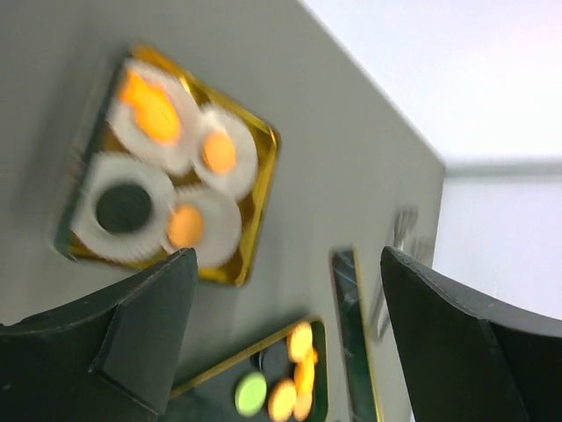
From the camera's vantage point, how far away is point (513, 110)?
0.600 metres

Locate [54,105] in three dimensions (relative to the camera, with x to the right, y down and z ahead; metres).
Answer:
(-0.179, -0.083, 0.263)

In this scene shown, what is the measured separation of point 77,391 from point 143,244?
23.4cm

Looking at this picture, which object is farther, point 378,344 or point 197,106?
point 378,344

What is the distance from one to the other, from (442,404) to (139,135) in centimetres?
28.5

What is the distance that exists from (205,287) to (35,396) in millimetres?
315

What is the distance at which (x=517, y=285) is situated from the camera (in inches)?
30.20

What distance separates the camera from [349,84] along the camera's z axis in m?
0.557

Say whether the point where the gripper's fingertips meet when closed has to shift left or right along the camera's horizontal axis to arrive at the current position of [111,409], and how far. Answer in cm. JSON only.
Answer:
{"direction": "left", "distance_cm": 4.3}

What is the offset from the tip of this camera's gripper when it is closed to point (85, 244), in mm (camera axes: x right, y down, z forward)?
(-152, 6, 107)

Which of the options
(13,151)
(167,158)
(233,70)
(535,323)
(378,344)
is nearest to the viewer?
(535,323)

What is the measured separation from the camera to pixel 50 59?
0.853 ft

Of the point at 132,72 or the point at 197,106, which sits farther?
the point at 197,106

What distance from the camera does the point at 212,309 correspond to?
0.378 m

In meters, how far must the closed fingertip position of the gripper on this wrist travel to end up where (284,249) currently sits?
0.309

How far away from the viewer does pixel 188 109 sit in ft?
1.048

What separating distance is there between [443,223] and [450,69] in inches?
19.01

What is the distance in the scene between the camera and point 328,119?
52.1cm

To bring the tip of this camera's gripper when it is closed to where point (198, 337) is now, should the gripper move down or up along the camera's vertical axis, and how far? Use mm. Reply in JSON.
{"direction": "down", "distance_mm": 115}

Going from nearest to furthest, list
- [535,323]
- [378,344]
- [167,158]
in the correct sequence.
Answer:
[535,323]
[167,158]
[378,344]

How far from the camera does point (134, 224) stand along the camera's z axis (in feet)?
0.947

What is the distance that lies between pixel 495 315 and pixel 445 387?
0.025 meters

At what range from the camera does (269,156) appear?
14.90 inches

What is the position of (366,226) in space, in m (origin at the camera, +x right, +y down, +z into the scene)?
(0.144, 0.026, 0.610)

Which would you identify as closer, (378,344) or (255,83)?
(255,83)

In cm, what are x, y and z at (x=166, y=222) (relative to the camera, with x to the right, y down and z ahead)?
(-10.7, 1.0, 30.6)

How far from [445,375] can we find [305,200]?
0.403m
